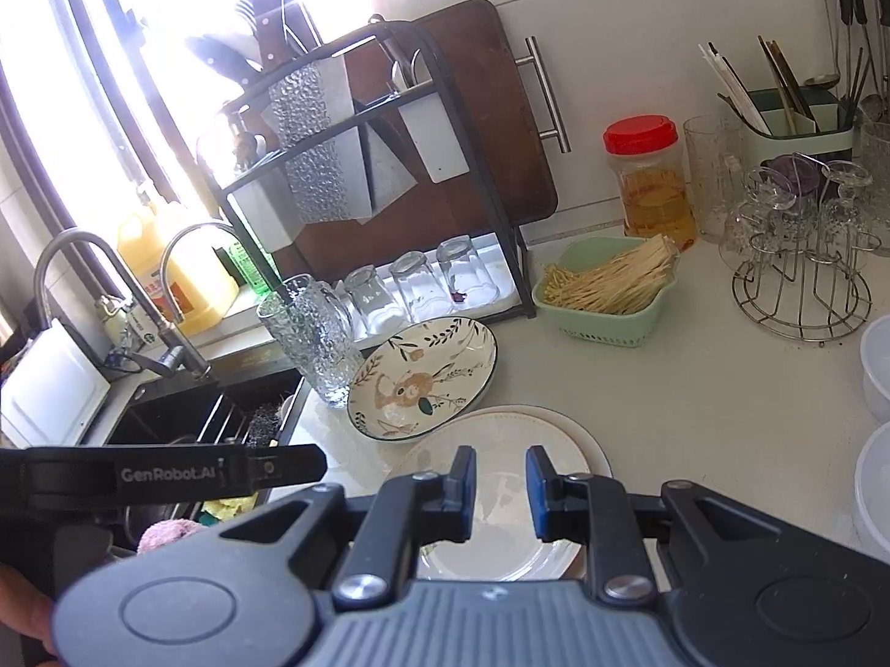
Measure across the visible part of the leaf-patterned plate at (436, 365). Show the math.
Actual span: about 18.3 cm
Opposite edges: (349, 418), (494, 337)
Span in the image = sqrt((494 - 349)^2 + (418 - 337)^2) = 166 px
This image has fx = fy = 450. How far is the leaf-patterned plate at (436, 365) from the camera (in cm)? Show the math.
Distance from the camera = focal length * actual span / span in the image = 450 * 18.3 / 166 = 49.6 cm
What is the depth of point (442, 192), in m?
0.538
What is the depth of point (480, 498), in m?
0.367
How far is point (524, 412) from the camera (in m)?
0.383
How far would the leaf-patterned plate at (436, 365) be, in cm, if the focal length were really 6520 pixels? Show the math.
Distance from the camera = focal length * actual span / span in the image = 6520 * 18.3 / 166 = 718.8 cm
